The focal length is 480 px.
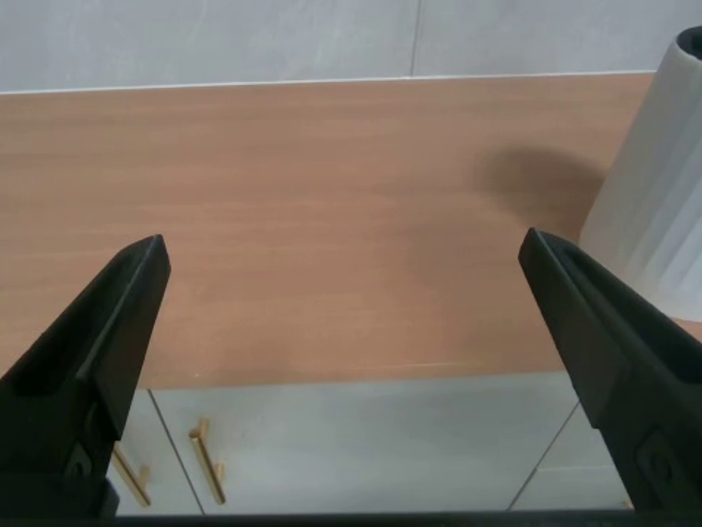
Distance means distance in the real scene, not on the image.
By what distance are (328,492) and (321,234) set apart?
0.925ft

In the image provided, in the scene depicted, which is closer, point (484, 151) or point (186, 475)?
point (186, 475)

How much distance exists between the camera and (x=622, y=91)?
755 mm

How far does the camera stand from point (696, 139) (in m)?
0.317

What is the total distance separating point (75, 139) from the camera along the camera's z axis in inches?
23.24

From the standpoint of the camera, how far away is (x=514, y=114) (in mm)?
677

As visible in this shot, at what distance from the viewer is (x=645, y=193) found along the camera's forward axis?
35.7 cm

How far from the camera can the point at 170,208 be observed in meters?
0.486

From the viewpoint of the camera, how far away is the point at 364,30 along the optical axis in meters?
0.708

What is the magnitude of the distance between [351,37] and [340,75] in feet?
0.192

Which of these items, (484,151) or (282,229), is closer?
(282,229)

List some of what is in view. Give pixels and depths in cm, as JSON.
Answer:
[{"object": "holder", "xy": [701, 176], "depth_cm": 32.4}]

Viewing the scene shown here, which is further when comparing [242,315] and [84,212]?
[84,212]

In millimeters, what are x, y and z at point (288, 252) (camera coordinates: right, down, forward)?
(-59, -10, 441)

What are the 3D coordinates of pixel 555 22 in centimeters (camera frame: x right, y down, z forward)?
(30.2, -35.9, 73.9)

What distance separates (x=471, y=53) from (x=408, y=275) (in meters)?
0.489

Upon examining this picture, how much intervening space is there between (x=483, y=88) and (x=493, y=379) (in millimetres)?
531

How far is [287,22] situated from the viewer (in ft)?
2.251
